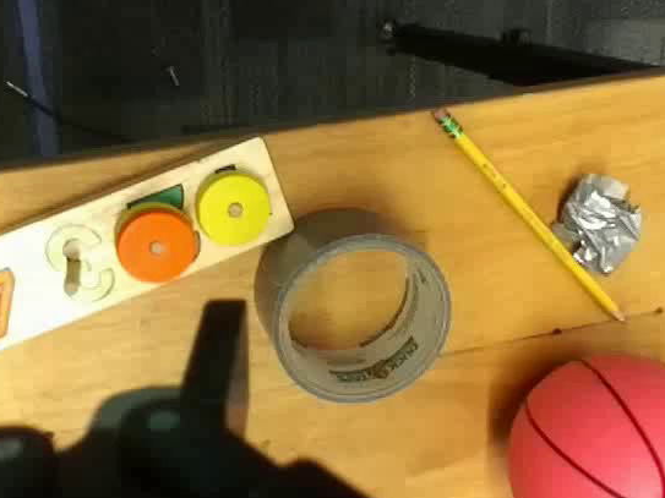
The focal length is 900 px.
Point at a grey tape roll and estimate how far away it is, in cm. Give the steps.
Location: (363, 372)
Endpoints: (288, 235), (415, 380)
Apparent size = √((415 − 288)² + (380 − 235)²) = 193 px
True size ≈ 9.9 cm
Depth = focal length × true size ÷ apparent size = 900 × 9.9 ÷ 193 = 46.2 cm
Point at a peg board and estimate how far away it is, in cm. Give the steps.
Location: (4, 256)
Endpoints: (43, 216), (81, 317)
Apparent size = √((81 − 43)² + (317 − 216)²) = 108 px
True size ≈ 5.3 cm
Depth = focal length × true size ÷ apparent size = 900 × 5.3 ÷ 108 = 44.2 cm
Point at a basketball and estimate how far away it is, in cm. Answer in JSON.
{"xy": [619, 439], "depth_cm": 44.3}
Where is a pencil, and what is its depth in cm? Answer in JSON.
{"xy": [440, 115], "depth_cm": 46.4}
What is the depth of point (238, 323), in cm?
14.6
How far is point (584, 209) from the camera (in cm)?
49.1
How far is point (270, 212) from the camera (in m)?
0.43
